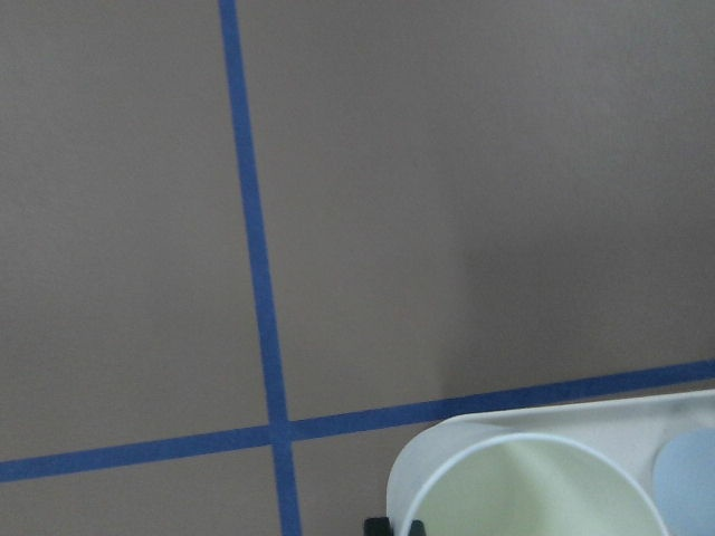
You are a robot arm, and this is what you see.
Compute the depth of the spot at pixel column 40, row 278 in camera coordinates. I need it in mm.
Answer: It's roughly 312 millimetres from the lens.
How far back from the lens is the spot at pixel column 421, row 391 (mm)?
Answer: 303 millimetres from the camera.
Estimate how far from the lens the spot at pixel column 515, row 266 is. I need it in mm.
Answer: I'd say 324 millimetres.
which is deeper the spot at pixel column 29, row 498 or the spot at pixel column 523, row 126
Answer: The spot at pixel column 523, row 126.
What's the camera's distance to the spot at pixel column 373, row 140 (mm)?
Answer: Depth: 340 millimetres.
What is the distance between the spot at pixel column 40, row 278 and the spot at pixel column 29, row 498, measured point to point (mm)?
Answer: It's about 124 millimetres.
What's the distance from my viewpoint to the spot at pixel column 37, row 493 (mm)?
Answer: It's roughly 285 millimetres from the lens.
